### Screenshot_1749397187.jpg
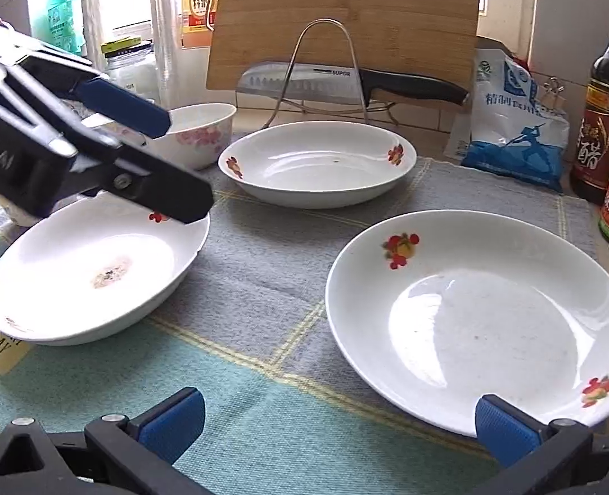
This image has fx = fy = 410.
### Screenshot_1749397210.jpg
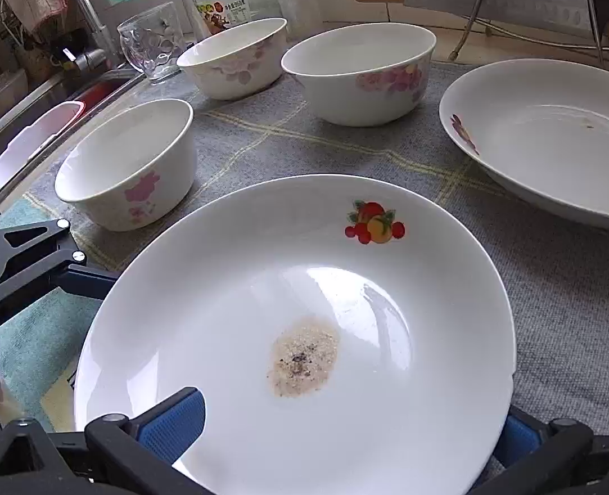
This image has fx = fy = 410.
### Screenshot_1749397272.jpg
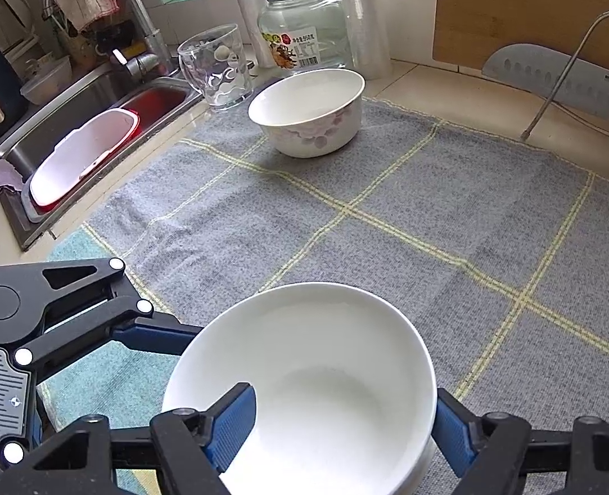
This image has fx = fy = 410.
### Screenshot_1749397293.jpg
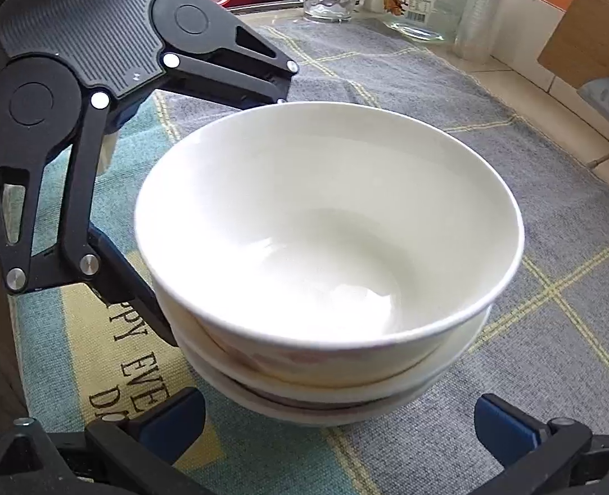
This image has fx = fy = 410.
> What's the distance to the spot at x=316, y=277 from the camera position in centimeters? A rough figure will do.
16 cm
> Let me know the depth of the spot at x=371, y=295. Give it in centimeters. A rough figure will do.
16 cm
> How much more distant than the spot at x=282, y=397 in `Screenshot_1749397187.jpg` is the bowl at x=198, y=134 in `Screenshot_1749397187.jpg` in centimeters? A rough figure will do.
20 cm
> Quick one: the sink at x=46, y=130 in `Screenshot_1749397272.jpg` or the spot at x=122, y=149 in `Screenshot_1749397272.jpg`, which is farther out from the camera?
the sink at x=46, y=130 in `Screenshot_1749397272.jpg`
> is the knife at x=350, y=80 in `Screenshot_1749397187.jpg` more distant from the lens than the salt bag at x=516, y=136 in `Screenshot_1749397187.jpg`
yep
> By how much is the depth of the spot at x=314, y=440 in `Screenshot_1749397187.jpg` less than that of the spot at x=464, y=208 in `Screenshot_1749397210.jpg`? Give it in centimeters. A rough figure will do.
4 cm
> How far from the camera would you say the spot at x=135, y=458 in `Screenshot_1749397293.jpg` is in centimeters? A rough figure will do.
7 cm
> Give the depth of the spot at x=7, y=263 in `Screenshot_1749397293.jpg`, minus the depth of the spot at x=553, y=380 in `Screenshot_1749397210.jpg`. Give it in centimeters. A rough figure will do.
-3 cm
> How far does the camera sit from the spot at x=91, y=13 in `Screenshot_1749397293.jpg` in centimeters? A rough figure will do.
14 cm
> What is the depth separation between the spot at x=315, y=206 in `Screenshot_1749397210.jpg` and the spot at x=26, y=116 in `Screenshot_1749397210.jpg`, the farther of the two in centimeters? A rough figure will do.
68 cm
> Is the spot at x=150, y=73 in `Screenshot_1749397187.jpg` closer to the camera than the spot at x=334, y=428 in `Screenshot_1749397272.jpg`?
nope
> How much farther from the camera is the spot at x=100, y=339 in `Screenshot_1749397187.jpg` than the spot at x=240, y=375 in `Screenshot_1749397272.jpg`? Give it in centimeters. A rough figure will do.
6 cm
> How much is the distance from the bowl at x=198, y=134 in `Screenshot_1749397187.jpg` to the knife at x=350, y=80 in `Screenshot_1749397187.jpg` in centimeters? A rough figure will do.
19 cm
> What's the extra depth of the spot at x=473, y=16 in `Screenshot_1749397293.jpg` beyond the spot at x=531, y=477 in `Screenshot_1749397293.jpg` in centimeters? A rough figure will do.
36 cm
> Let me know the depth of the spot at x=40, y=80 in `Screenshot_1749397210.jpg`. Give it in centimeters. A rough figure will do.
92 cm
